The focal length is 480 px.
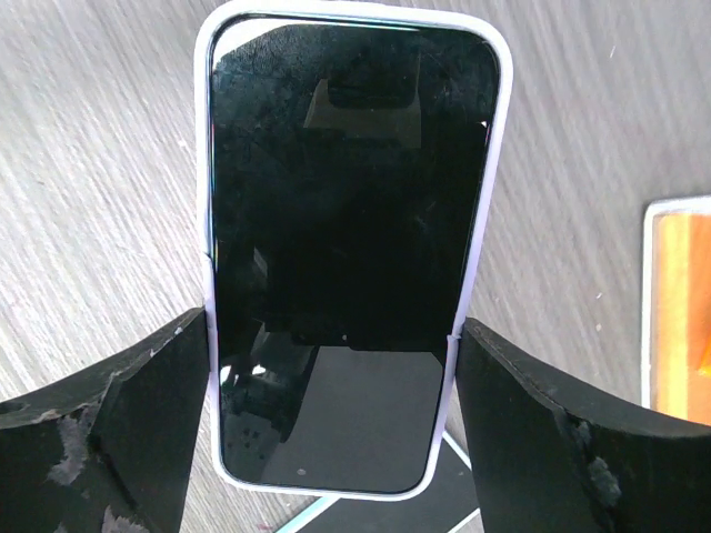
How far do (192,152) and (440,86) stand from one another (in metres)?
0.199

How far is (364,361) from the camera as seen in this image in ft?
0.468

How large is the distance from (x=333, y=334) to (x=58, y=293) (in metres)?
0.219

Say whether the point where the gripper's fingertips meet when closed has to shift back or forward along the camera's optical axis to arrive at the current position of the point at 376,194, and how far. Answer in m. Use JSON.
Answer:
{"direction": "back", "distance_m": 0.026}

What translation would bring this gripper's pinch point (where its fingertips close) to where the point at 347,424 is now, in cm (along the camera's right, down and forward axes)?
(0.4, 3.3, 0.3)

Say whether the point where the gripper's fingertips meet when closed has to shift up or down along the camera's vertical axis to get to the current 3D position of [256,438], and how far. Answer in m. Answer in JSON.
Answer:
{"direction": "down", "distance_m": 0.038}

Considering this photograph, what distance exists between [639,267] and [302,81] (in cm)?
29.2

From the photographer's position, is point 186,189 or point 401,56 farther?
point 186,189

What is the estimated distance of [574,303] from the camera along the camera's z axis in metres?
0.319

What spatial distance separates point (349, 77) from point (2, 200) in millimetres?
251

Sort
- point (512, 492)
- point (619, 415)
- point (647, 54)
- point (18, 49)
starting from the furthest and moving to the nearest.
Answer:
point (647, 54) → point (18, 49) → point (512, 492) → point (619, 415)

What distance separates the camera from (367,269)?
5.17 inches

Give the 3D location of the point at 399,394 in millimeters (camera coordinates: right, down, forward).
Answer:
(13, 39, 148)

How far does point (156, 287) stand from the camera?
28.4 cm

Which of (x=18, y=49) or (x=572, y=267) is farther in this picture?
(x=572, y=267)

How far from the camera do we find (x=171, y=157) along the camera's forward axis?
0.274 metres

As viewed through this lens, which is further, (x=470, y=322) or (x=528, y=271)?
(x=528, y=271)

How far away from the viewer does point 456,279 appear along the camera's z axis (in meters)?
0.133

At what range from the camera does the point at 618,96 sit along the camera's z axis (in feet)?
0.991

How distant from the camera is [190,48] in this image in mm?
267

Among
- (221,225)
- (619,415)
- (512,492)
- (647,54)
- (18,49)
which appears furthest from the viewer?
(647,54)

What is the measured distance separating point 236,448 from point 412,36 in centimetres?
13.1

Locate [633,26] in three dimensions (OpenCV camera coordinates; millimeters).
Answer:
(171, -148, 297)

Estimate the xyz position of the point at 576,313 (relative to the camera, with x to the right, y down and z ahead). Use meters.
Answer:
(0.146, 0.031, 0.320)

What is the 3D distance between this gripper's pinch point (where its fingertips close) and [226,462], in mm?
60

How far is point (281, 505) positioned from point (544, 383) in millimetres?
276

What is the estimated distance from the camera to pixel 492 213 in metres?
0.303
